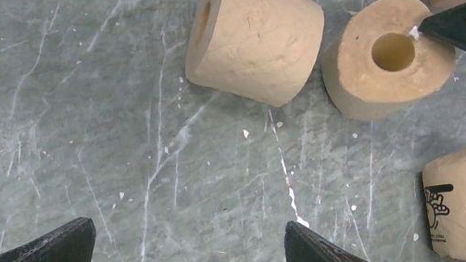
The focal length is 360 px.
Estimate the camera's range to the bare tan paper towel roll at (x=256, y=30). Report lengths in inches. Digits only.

13

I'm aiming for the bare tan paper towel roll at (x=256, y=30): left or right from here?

right

